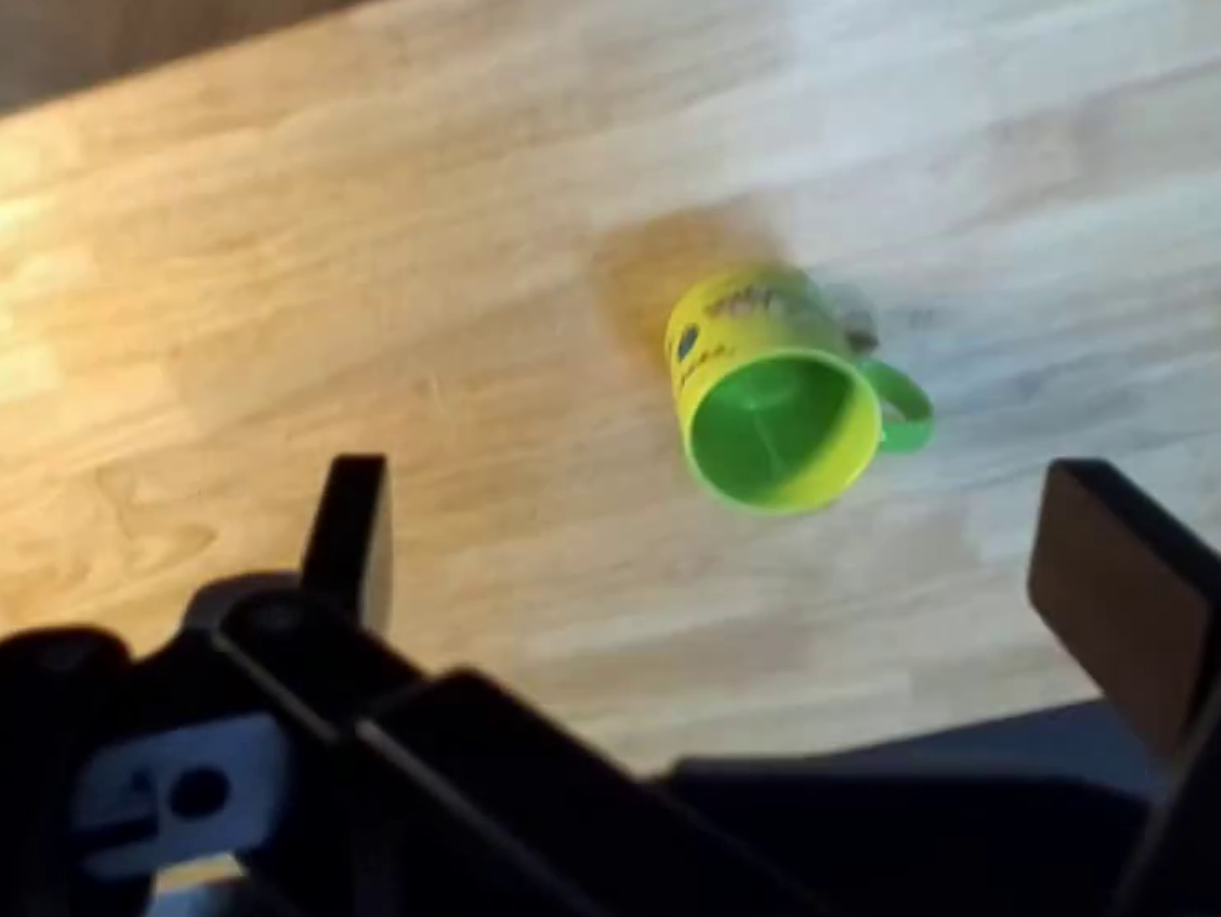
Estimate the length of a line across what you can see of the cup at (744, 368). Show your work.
True size: about 11.7 cm
Edges: (677, 303), (856, 478)
Size in the image = sqrt((856 - 677)^2 + (478 - 303)^2) = 250 px
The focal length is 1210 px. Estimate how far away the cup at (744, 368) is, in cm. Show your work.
Distance from the camera = focal length * true size / size in the image = 1210 * 11.7 / 250 = 56.6 cm
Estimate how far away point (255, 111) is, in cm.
56.2
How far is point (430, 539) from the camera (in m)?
0.67
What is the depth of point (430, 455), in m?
0.65
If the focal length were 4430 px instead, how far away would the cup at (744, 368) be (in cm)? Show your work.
Distance from the camera = focal length * true size / size in the image = 4430 * 11.7 / 250 = 207.3 cm
